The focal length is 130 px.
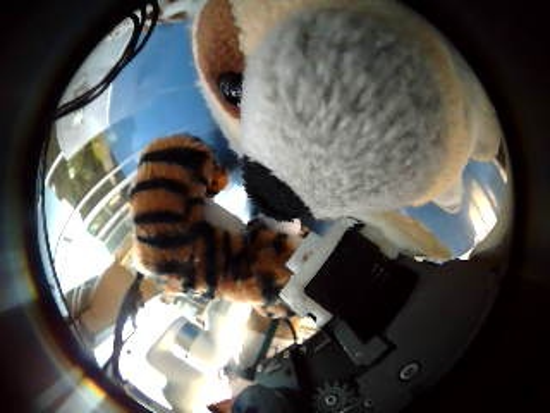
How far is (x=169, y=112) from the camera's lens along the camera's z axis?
8.3 centimetres

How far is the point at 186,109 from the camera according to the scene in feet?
0.255

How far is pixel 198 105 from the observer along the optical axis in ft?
0.243

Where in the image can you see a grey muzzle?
(361, 104)

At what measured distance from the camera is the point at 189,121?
3.35 inches
